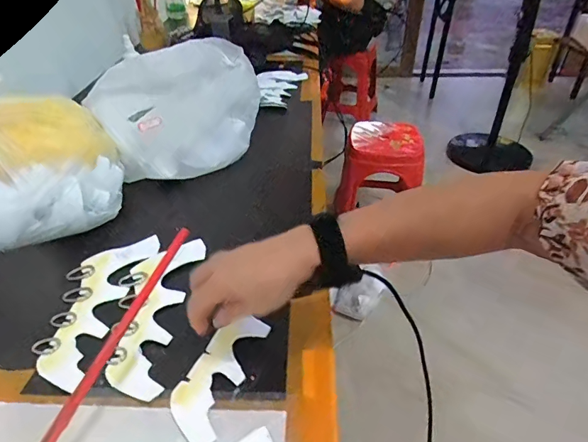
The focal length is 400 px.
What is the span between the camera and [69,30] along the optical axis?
111.1 centimetres

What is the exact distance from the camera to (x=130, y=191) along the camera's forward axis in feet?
2.18

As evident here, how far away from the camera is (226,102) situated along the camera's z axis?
2.297ft

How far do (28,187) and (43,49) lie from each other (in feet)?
2.61

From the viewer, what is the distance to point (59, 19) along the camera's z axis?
3.573 ft

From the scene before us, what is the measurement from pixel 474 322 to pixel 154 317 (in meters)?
1.18

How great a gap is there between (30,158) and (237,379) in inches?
15.43

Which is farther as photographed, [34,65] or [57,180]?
[34,65]

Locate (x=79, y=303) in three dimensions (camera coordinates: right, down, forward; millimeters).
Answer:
(-253, 97, 472)

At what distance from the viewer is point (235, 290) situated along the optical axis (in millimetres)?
345

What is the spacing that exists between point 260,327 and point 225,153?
35.9 cm

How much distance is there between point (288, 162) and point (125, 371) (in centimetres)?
43.7

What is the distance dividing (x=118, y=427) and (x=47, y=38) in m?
1.11

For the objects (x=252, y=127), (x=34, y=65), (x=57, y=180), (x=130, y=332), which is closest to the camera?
(x=130, y=332)

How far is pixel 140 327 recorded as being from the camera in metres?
0.44

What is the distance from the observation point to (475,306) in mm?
1310

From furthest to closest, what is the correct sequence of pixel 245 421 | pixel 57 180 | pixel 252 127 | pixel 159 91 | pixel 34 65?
1. pixel 34 65
2. pixel 252 127
3. pixel 159 91
4. pixel 57 180
5. pixel 245 421

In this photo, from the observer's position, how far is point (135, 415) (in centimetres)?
36.3

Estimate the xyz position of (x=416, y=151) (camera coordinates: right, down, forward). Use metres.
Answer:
(0.459, -0.262, 1.501)

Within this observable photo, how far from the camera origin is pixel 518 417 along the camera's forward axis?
3.034ft

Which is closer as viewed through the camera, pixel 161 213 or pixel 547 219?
pixel 547 219

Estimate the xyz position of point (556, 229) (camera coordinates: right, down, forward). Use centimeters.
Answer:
(18.8, 0.6, 28.7)

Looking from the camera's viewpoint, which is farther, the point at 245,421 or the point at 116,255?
the point at 116,255
